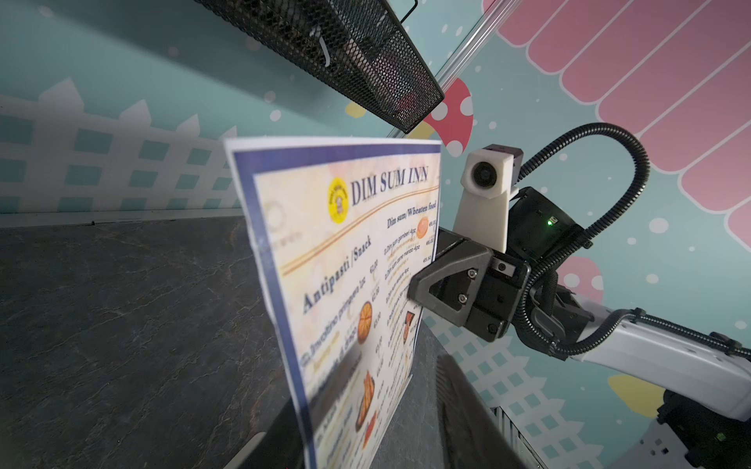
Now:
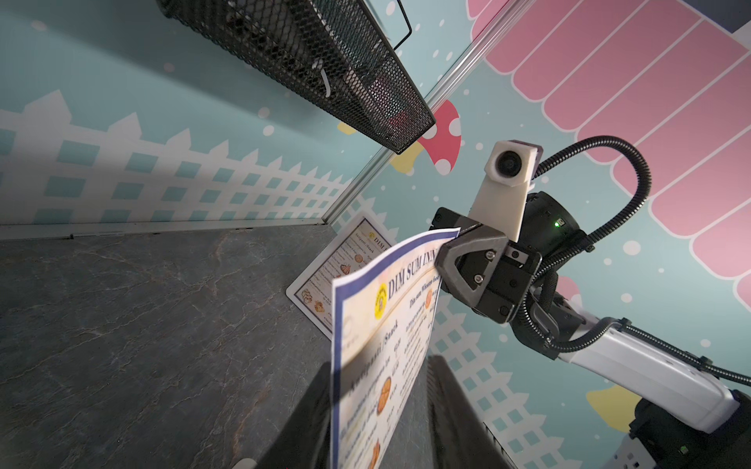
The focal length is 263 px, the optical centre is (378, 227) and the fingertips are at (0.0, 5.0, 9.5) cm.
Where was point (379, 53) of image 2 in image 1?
[385, 28]
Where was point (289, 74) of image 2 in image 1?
[286, 43]
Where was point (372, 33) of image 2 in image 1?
[377, 6]
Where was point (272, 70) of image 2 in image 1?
[269, 39]
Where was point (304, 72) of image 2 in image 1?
[302, 41]
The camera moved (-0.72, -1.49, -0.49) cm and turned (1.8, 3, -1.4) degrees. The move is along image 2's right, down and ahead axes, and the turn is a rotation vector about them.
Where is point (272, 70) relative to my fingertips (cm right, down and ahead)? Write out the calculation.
In image 1: (269, 39)
Lens distortion: small
Corrected for the turn = (269, 39) rotated by (-1.8, -3, 1.4) degrees = (260, 44)
Parallax in y = 44 − 70 = -26 px
Pixels from centre = 44 − 227 = -183 px
Depth = (focal length × move down − pixels from centre × move ahead) ÷ parallax = (263 × (-1.49) − (-183) × (-0.49)) ÷ (-26) = (-391.87 − 89.67) ÷ (-26) = -481.54 ÷ (-26) = 18.5 cm
Right of the camera ≈ -7.5 cm
Down from the camera ≈ -10.4 cm
Offset = (right, down, depth) − fingertips = (-7.5, -10.4, 18.5) − (0.0, 5.0, 9.5) = (-7.5, -15.4, 9.0) cm
Between the fingers? no
